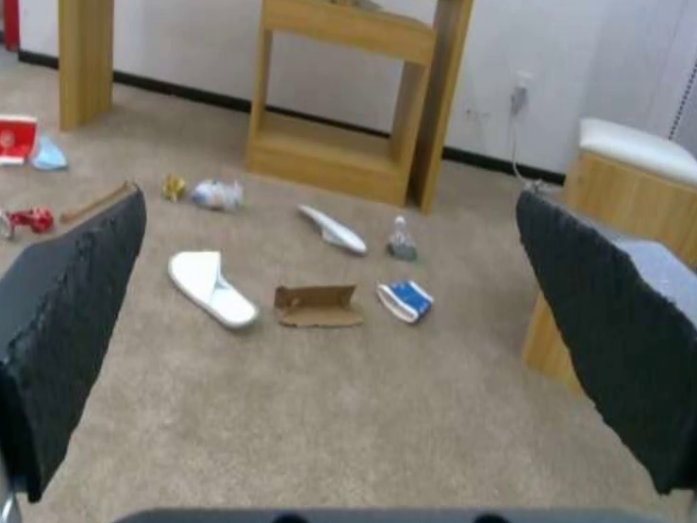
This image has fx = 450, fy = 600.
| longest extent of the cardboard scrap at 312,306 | 191 mm |
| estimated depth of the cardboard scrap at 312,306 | 1053 mm |
